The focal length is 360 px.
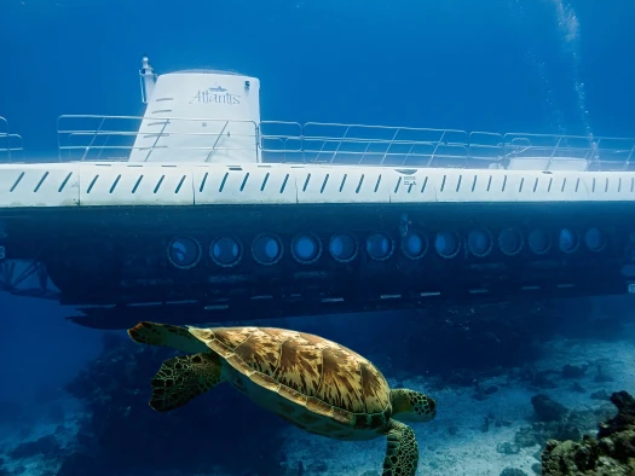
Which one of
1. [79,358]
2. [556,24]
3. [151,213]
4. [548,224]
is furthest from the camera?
[556,24]

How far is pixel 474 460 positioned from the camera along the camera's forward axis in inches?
267

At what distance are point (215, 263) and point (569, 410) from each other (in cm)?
858

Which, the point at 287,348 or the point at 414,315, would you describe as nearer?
the point at 287,348

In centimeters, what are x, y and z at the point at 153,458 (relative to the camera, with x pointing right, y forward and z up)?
(-399, 813, -535)

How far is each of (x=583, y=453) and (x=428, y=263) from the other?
6220 mm

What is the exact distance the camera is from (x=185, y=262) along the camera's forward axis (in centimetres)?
786

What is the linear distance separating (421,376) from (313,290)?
5.20m

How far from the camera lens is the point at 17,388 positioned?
101 ft

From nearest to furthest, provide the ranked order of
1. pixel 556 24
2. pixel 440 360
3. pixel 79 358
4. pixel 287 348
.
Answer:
pixel 287 348 → pixel 440 360 → pixel 79 358 → pixel 556 24

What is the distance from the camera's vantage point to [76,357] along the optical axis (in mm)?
43724

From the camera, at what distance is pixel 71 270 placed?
7.36 metres

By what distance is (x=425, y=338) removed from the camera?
491 inches

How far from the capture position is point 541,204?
359 inches

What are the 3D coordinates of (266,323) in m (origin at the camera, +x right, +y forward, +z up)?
(-1.71, 11.73, -2.87)

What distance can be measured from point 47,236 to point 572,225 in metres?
12.7

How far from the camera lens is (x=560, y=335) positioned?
15.6m

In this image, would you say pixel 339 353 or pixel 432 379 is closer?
pixel 339 353

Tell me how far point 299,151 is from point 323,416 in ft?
19.2

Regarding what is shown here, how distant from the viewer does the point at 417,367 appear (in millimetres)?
11792

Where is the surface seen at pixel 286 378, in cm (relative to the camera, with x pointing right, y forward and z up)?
(-28, 308, -125)

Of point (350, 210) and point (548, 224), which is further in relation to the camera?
point (548, 224)

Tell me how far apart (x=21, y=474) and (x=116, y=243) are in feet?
29.5
